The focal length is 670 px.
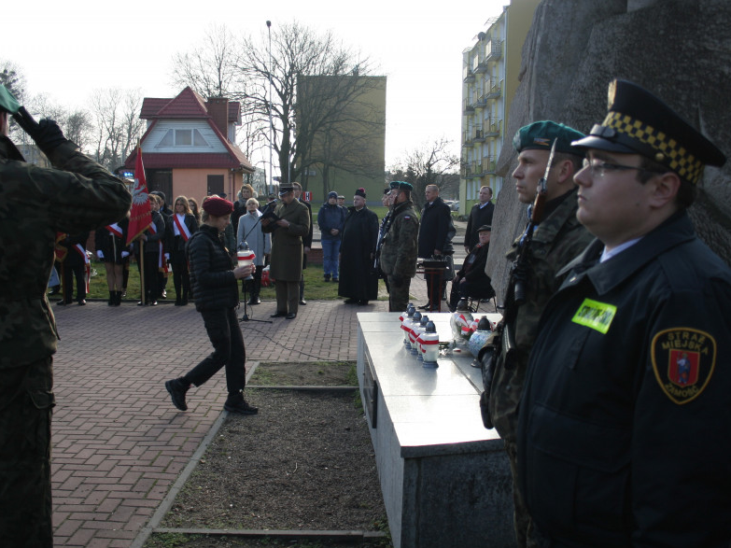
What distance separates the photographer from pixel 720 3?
16.9 ft

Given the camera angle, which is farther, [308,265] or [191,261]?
[308,265]

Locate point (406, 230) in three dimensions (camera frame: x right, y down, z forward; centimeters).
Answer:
(59, -63, 963)

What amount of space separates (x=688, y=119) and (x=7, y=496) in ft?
16.8

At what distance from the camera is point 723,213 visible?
5.02 m

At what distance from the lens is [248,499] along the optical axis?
179 inches

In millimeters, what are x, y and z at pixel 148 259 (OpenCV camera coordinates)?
(-4140, -265, 12968)

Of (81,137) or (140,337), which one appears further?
(81,137)

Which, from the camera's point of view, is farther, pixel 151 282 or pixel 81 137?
pixel 81 137

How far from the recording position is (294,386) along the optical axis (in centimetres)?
725

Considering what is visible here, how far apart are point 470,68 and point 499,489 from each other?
253 ft

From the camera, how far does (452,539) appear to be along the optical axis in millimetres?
3549

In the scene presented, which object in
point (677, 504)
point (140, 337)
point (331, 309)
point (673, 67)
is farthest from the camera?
point (331, 309)

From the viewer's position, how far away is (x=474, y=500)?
3.56 meters

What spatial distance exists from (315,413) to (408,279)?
12.3 ft

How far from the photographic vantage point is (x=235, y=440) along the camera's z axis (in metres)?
5.67

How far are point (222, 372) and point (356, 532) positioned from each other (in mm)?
4330

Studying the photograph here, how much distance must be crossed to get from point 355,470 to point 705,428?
3.71 m

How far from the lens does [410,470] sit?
11.4ft

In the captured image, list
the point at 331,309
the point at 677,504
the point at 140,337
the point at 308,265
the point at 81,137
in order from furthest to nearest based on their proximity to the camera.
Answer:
1. the point at 81,137
2. the point at 308,265
3. the point at 331,309
4. the point at 140,337
5. the point at 677,504

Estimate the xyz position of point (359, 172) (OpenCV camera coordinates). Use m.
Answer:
(-0.39, -7.33, 48.81)

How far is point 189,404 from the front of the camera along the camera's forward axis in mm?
6671

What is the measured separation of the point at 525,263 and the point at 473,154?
7253 cm
